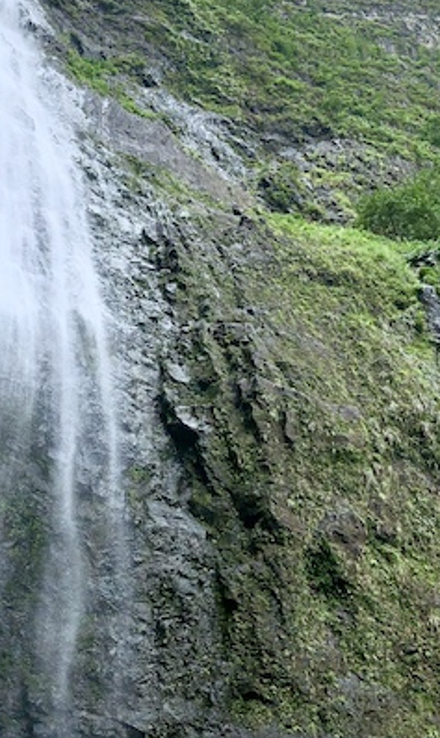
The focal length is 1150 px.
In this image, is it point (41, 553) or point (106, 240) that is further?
point (106, 240)

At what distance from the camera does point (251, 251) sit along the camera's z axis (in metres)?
26.1

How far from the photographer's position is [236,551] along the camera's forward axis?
19790 millimetres

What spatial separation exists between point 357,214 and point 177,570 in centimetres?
1601

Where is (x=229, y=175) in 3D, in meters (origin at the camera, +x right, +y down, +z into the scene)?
(0.20, -5.11, 31.66)

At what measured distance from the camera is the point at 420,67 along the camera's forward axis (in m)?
46.3

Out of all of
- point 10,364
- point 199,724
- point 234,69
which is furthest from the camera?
point 234,69

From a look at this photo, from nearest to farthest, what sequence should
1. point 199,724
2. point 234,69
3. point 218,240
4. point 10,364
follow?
point 199,724 < point 10,364 < point 218,240 < point 234,69

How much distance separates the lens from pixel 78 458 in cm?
2079

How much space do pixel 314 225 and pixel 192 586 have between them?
12.8 metres

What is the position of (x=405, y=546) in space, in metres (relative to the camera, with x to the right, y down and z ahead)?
(3.44, 3.30, 21.49)

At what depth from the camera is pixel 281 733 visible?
701 inches

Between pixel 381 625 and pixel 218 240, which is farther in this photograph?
pixel 218 240

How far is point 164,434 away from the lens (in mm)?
21529

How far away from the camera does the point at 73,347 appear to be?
74.2ft

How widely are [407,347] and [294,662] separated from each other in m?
9.04

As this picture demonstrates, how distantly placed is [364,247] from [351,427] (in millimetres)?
6952

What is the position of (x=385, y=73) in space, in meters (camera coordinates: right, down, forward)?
(5.89, -10.59, 43.98)

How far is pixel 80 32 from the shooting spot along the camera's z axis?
3448cm

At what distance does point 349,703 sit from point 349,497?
4.13 meters

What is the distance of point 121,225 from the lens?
2581 cm

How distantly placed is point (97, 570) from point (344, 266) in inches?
413
